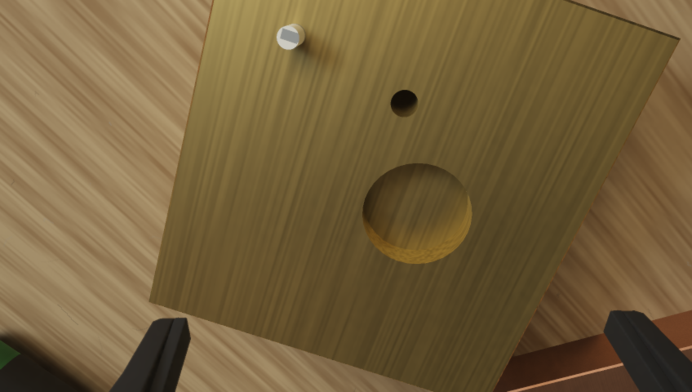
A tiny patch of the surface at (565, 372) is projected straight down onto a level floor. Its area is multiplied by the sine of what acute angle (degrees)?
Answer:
1 degree
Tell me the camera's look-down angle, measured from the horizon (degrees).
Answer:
69 degrees
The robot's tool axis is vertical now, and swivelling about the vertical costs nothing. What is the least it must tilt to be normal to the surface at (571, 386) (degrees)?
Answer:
0 degrees
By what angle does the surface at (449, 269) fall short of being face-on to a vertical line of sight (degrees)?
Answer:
0 degrees
